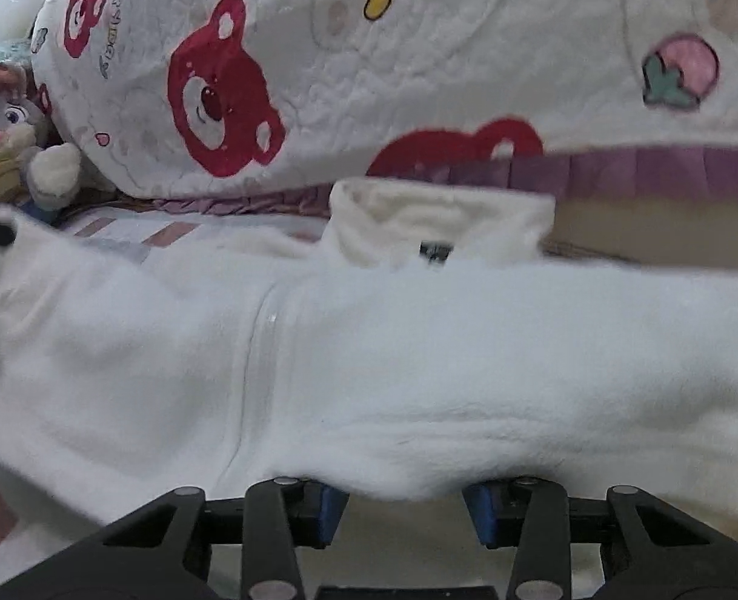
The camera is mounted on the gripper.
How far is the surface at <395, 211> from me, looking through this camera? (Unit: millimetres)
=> approx. 419mm
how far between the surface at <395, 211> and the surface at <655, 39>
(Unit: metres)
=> approx. 0.284m
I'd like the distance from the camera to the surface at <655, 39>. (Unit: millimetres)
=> approx. 268mm
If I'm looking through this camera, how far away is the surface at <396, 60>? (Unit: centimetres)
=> approx. 40.2cm
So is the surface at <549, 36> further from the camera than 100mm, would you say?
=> yes
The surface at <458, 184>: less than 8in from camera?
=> no
